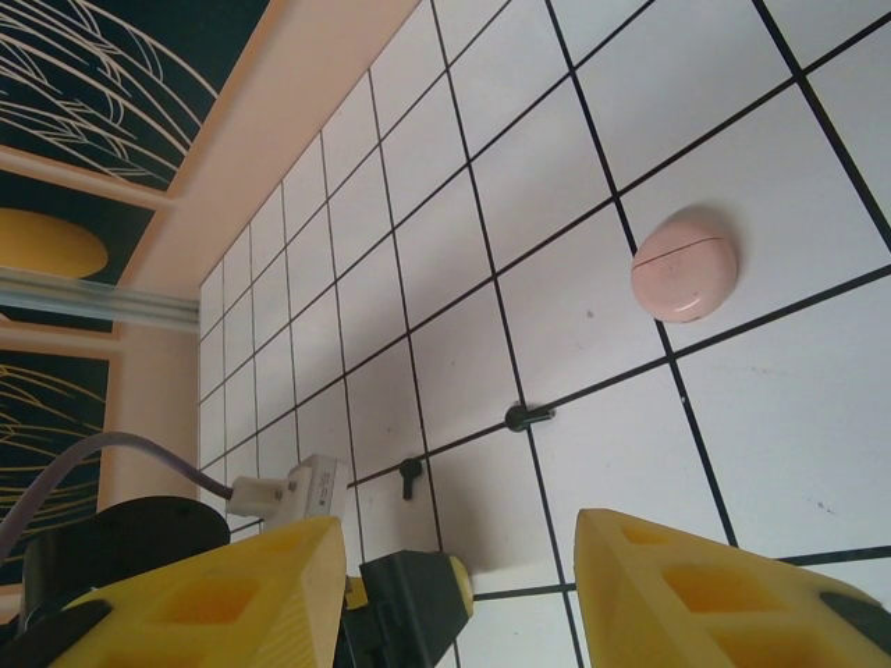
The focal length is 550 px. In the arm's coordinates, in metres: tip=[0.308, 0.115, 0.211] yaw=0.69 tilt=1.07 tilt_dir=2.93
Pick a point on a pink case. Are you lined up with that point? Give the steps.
Pink case: at (682, 266)
Going straight down, the gripper lands at: (832, 515)
Offset right in the picture ~ -0.033 m
Offset up in the picture ~ 0.113 m
Picture right, in the arm's axes = (cos(yaw), sin(yaw)) = (cos(0.69), sin(0.69)) = (0.771, 0.637)
Picture up, in the arm's axes = (-sin(yaw), cos(yaw)) = (-0.637, 0.771)
Move = offset right * picture right + offset up * picture up = -0.033 * (0.771, 0.637) + 0.113 * (-0.637, 0.771) = (-0.097, 0.066) m
Target = tip + move = (0.308, 0.115) + (-0.097, 0.066) = (0.211, 0.181) m
Distance to move = sqrt((-0.097)**2 + 0.066**2) = 0.117 m
Lined up (within 0.02 m)? 0.117 >= 0.02, so no
